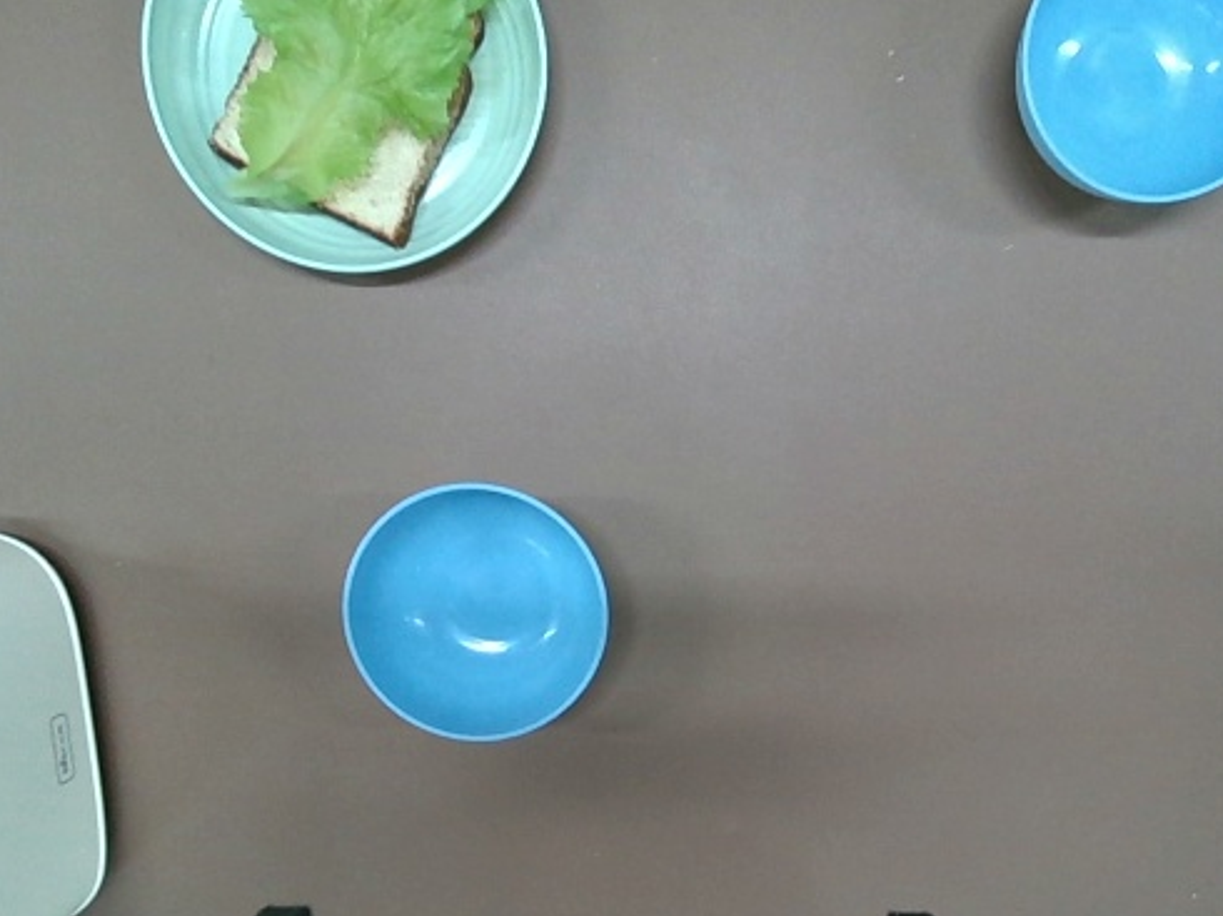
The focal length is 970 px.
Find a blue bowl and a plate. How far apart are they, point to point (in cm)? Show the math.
Blue bowl: at (475, 592), depth ≈ 53.6 cm
Plate: at (198, 33), depth ≈ 48.3 cm
Gap across the image ≈ 31.2 cm
Depth gap = 53.6 - 48.3 = 5.3 cm
Total distance = √(gap across the image² + depth gap²) = √(31.2² + 5.3²) = 31.6 cm
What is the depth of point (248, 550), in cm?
54.1
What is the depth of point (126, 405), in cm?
52.6
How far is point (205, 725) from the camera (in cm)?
55.9
